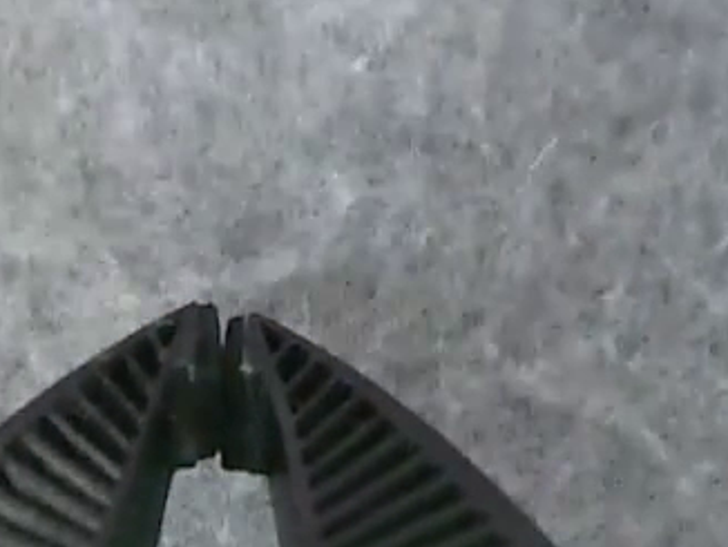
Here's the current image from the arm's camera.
> What distance separates pixel [617, 469] from the camera, in centimetres?
14.3 cm
> the camera and pixel [329, 18] more than 22 cm apart? (Y/N)
N
> Has pixel [695, 7] got more than 20 cm of space between it and the camera? (Y/N)
N
